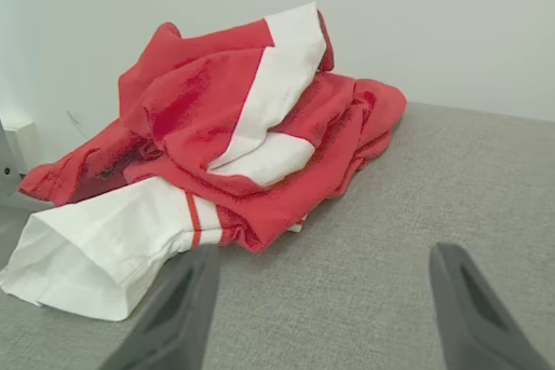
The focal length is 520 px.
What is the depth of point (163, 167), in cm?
28.7
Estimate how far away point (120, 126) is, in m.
0.371
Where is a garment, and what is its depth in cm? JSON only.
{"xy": [242, 138], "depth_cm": 28.6}
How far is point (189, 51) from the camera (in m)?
0.333
